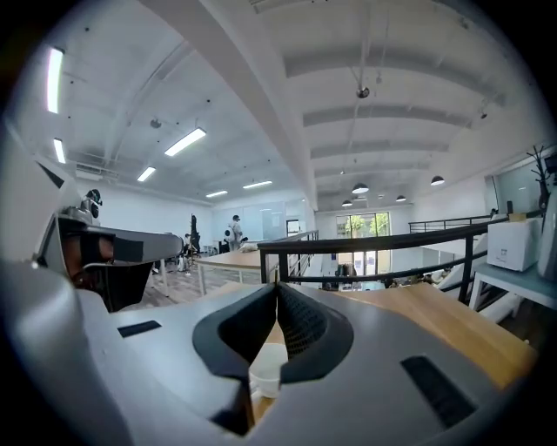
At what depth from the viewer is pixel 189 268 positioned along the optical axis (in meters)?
3.434

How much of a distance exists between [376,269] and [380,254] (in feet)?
2.491

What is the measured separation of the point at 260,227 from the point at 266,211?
76.0cm

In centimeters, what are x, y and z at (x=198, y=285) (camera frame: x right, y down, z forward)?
(-166.8, 134.6, 234.1)

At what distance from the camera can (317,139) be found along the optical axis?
3.413m

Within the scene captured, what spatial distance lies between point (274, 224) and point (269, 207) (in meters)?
0.757

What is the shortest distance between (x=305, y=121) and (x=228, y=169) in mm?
3425

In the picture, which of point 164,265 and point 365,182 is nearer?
point 164,265

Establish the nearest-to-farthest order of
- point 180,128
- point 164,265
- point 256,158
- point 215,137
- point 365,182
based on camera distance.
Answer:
point 164,265 < point 180,128 < point 215,137 < point 256,158 < point 365,182

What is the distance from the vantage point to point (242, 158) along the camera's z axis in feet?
13.764

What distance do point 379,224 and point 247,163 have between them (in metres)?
6.394

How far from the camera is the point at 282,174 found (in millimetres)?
5555

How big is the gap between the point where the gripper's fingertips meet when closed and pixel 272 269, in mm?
965

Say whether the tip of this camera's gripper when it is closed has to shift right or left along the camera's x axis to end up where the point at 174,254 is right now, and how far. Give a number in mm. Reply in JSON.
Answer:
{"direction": "left", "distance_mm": 105}

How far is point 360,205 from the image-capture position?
558.2 cm

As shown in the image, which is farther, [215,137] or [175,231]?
[175,231]

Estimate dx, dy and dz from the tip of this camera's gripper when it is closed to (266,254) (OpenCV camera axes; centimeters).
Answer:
(-7.5, 17.9, 77.5)

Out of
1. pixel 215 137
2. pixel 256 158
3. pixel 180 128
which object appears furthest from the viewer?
pixel 256 158

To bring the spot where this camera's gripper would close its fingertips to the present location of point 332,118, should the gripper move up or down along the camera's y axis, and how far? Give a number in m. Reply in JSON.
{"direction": "up", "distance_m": 2.464}

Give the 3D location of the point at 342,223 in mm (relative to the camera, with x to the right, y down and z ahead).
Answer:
(2945, 118, 5725)

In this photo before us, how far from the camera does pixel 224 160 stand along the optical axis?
423.5 centimetres

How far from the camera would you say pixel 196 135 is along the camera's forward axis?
1843 millimetres

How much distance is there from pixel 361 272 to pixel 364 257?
2.424 ft

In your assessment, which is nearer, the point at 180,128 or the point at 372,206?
the point at 180,128

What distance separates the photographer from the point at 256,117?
1046 mm

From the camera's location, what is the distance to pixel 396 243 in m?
0.594

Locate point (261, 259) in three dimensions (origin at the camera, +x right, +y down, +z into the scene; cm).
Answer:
(-11.8, 26.3, 87.7)
